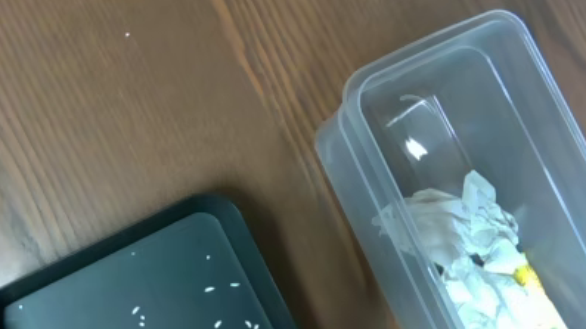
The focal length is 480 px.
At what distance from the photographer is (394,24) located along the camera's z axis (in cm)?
41.3

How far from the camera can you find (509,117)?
1.139 feet

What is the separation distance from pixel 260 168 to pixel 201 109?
2.45 inches

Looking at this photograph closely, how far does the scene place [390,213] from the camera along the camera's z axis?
28.4 cm

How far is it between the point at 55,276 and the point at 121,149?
3.87 inches

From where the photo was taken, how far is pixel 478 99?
0.363 meters

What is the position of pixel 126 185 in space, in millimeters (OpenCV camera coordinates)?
(-119, 15, 330)

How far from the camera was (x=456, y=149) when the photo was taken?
0.394 meters

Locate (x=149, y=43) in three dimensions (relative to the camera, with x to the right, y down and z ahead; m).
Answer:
(-0.107, -0.090, 0.354)

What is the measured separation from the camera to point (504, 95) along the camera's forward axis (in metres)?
0.344

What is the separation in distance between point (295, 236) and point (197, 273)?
0.079 metres

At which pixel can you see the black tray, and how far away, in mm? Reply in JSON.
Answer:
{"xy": [151, 298], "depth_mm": 318}

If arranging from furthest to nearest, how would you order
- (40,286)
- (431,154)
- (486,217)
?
(431,154) → (486,217) → (40,286)

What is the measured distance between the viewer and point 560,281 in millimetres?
370

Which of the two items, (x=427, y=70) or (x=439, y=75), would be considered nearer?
(x=427, y=70)

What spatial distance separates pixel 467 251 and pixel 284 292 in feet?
0.440

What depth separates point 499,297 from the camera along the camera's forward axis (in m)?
0.357

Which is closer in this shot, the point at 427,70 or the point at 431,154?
the point at 427,70
